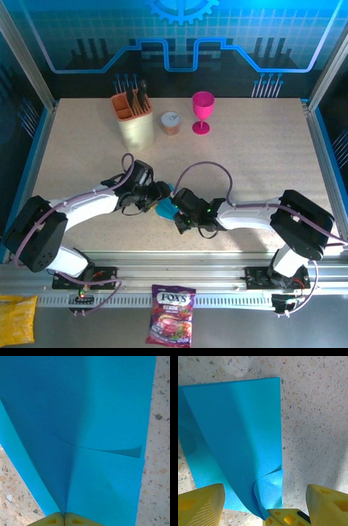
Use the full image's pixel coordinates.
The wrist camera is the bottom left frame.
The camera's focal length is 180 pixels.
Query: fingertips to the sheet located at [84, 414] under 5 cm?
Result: no
